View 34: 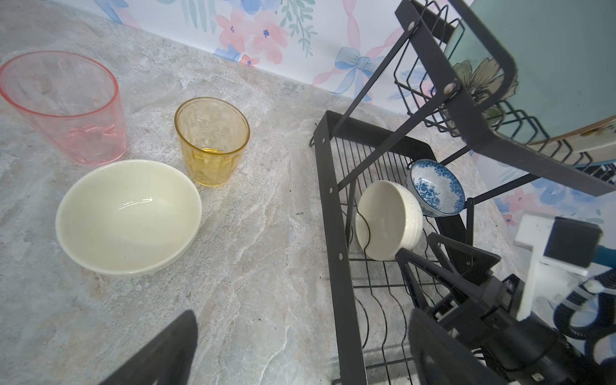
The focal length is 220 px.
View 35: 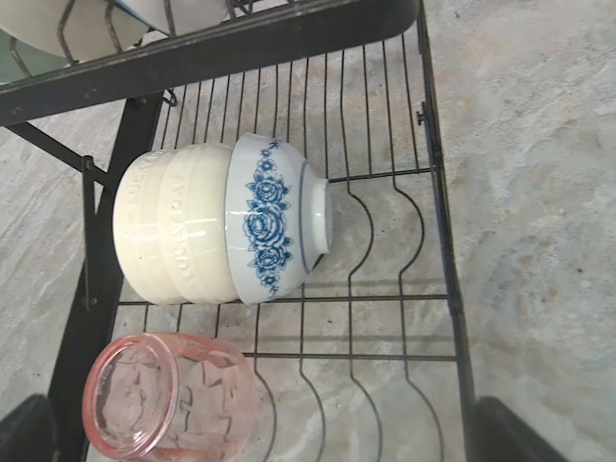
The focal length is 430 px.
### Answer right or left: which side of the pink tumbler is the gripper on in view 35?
right

